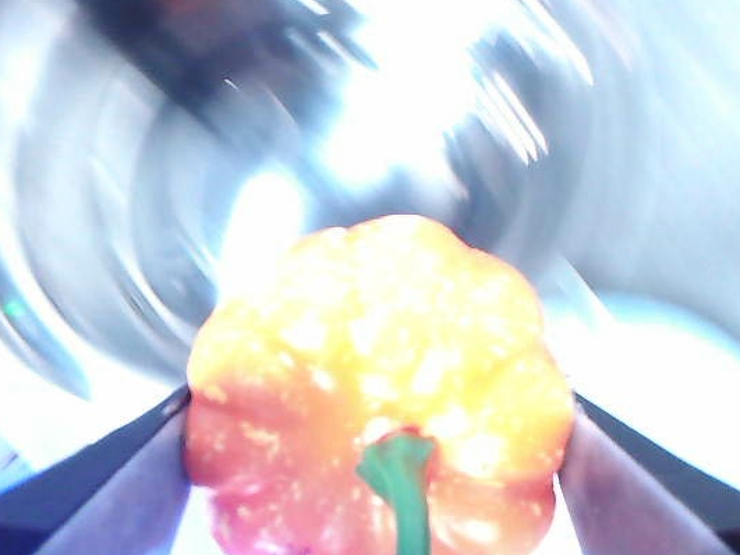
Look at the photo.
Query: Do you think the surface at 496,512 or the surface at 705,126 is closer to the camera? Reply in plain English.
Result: Of the surface at 496,512 and the surface at 705,126, the one in front from the camera's view is the surface at 496,512.
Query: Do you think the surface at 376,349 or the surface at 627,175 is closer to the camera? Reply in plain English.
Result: Of the surface at 376,349 and the surface at 627,175, the one in front from the camera's view is the surface at 376,349.
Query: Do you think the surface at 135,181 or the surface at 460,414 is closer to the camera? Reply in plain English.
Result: Of the surface at 135,181 and the surface at 460,414, the one in front from the camera's view is the surface at 460,414.
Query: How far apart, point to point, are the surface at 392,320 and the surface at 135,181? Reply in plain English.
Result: Measured point to point, the surface at 392,320 and the surface at 135,181 are 249 mm apart.
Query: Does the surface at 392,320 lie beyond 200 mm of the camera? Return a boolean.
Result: False
